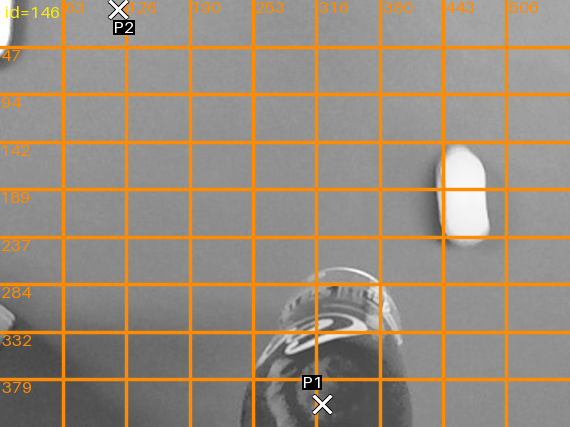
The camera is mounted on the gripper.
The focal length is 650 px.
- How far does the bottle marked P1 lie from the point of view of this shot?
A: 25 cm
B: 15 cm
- B
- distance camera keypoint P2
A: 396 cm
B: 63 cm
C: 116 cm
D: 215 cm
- B
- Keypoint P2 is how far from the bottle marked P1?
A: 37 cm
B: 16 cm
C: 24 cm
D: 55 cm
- D
